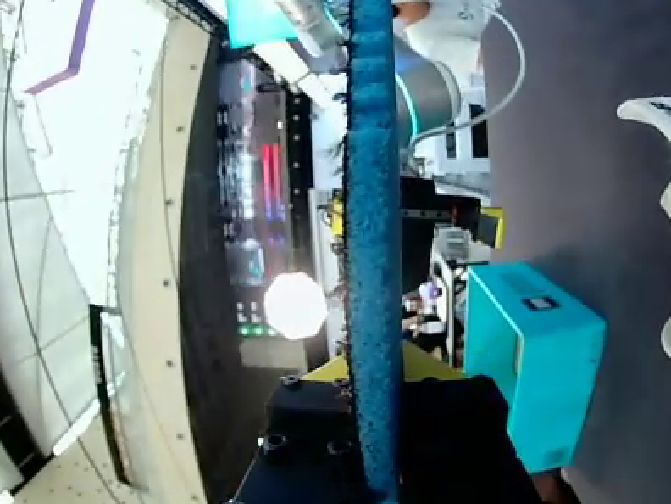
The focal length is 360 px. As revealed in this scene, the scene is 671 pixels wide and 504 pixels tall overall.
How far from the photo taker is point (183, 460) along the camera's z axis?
4.870 metres

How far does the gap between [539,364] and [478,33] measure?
1244mm

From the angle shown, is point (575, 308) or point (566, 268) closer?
point (575, 308)

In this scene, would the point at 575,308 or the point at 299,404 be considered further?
the point at 575,308

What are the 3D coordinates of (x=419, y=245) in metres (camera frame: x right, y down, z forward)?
(0.077, -0.006, 0.324)

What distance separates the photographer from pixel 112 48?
3670mm

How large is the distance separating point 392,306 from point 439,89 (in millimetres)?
427

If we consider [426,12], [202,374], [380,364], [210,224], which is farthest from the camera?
[210,224]

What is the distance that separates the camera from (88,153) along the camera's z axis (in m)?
3.914

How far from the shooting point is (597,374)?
0.418 metres

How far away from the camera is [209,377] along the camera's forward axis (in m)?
5.850

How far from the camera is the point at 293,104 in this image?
6.307m

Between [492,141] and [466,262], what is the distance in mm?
1681

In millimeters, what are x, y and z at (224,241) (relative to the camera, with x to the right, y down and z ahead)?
(-2106, -150, 6582)

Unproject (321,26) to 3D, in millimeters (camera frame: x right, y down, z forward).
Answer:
(-41, -419, 580)

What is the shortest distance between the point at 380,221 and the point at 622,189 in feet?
1.516

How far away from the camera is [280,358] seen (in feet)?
21.998

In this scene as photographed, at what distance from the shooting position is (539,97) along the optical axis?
0.568m

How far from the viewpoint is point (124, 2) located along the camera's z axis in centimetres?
346.2

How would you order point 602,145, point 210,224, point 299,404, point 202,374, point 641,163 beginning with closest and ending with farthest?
1. point 299,404
2. point 641,163
3. point 602,145
4. point 202,374
5. point 210,224

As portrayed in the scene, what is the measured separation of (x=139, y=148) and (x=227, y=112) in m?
2.089

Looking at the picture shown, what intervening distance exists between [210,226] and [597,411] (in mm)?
6455

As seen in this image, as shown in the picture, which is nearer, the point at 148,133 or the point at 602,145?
the point at 602,145
